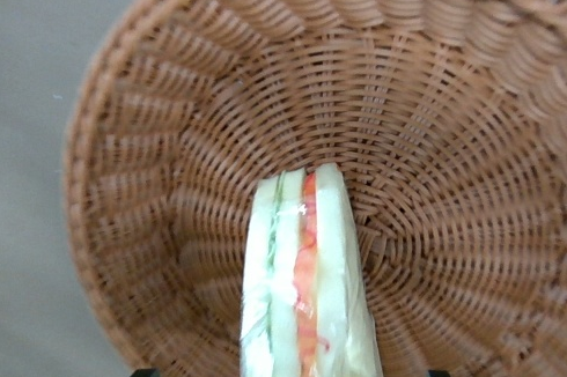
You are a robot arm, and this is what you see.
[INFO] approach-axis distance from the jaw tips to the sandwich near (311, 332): 2.7 centimeters
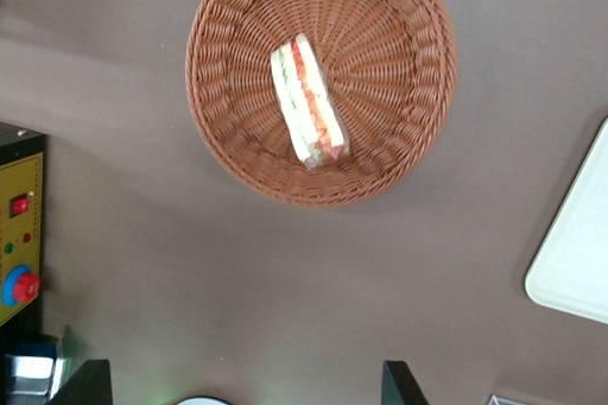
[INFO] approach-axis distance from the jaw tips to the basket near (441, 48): 34.2 centimeters
